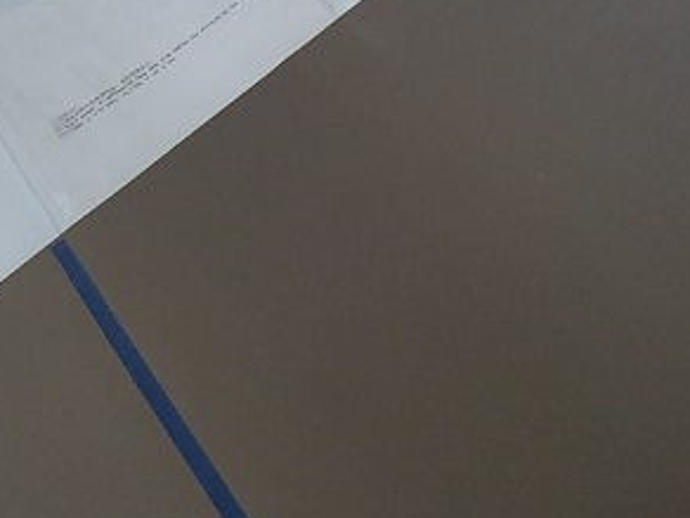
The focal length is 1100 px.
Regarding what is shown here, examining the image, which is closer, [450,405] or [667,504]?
[667,504]

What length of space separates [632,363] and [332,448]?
0.143 metres

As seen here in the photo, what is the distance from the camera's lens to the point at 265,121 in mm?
616

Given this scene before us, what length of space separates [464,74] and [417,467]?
0.217 metres

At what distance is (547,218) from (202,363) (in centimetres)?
18.7

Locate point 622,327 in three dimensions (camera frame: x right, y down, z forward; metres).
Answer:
(0.127, 0.031, 0.504)

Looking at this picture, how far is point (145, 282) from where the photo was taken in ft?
1.931

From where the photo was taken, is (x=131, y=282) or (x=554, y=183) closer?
(x=554, y=183)

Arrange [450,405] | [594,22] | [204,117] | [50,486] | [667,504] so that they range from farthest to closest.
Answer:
[204,117] → [594,22] → [50,486] → [450,405] → [667,504]

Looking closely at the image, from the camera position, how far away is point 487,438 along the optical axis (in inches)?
19.57

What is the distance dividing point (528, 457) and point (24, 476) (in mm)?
254

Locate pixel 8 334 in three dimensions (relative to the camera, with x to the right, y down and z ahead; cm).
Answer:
(-18.4, 4.1, 59.8)

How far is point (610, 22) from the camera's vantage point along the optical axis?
58.1cm

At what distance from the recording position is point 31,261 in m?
0.615

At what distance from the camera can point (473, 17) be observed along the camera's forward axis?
60.9 cm

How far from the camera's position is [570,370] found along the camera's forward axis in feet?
1.644

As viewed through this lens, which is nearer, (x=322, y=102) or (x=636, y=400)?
(x=636, y=400)

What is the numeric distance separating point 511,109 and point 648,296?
5.03 inches

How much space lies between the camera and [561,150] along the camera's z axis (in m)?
0.555

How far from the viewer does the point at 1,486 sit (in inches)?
21.87

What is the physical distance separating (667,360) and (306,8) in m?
0.411

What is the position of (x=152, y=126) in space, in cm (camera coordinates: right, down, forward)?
(-13.7, -9.4, 78.3)

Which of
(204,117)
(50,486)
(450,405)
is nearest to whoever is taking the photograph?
(450,405)
